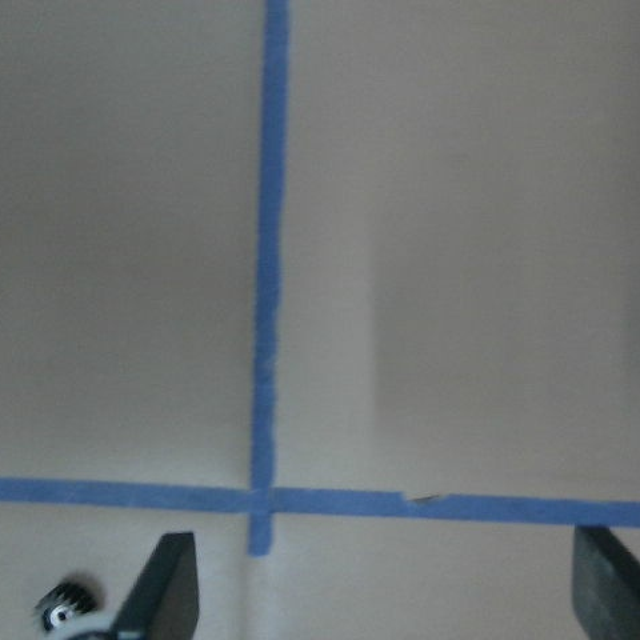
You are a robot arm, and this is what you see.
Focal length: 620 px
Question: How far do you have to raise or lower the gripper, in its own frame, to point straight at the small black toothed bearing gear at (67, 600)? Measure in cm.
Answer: down: 6.3 centimeters

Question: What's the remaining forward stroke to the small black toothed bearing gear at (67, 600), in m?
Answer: approx. 0.085 meters

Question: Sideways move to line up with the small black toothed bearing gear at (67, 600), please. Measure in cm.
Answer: left: 12.1 centimeters

